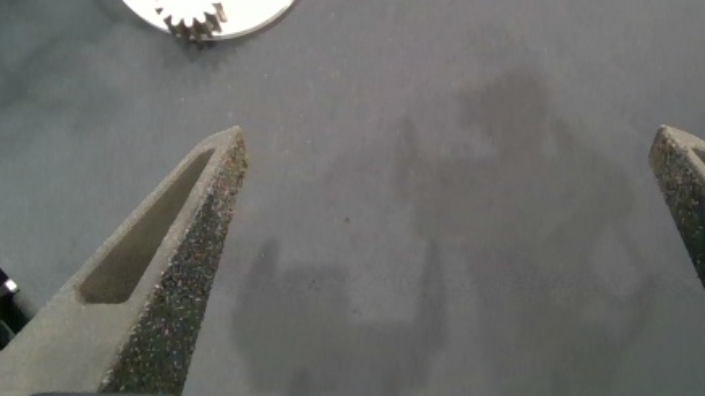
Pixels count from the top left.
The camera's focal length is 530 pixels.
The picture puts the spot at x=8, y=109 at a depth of 34.6 centimetres.
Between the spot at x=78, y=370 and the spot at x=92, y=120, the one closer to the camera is the spot at x=78, y=370.
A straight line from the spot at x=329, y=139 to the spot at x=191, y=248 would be 26.1 centimetres long.
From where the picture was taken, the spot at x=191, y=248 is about 9.5 centimetres away.
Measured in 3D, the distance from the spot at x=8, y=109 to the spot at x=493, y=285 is 33.0 centimetres.
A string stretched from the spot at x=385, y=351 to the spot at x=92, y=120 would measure 23.8 centimetres.
